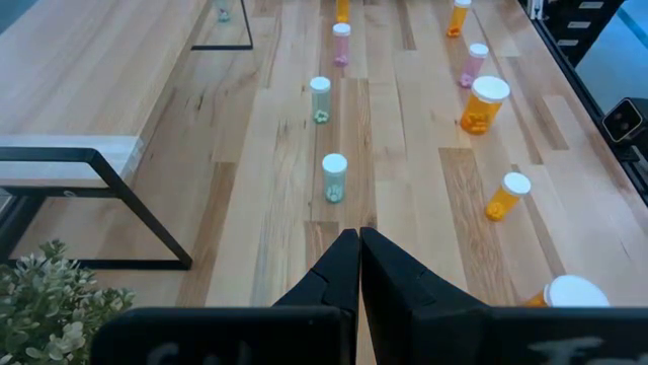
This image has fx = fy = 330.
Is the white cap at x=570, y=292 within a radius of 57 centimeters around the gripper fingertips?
Yes.

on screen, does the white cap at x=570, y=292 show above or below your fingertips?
Below.

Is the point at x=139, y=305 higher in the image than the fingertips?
No.

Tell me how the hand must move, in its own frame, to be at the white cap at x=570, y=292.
Right by 18.8 centimeters, down by 11.8 centimeters, forward by 12.4 centimeters.

